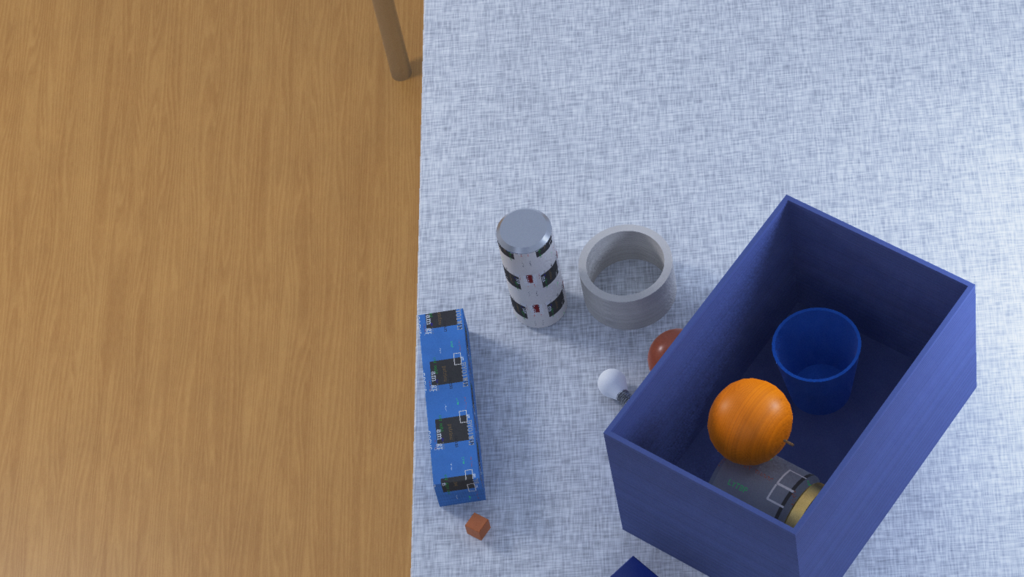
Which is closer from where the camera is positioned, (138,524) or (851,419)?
(851,419)

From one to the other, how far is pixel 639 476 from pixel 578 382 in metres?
0.233

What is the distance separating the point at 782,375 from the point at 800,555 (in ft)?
0.797

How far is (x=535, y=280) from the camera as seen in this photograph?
2.914 metres

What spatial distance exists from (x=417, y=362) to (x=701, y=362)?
31.3cm

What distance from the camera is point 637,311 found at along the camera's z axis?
2.946 meters

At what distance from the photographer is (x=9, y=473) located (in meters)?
3.817

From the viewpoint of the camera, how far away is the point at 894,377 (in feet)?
9.505

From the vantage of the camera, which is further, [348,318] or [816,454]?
[348,318]

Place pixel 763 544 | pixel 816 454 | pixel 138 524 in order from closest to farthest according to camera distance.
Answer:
pixel 763 544 < pixel 816 454 < pixel 138 524

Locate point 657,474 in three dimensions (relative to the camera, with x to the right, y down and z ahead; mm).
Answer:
(128, 163, 2703)

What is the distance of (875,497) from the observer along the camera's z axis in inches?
108.99

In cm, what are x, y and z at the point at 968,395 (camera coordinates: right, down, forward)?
(42.7, 10.0, 287.0)

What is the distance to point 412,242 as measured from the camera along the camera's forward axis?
393.8 cm

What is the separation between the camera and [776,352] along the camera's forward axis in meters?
2.844

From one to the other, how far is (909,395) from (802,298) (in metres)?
0.253

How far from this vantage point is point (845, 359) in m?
2.886
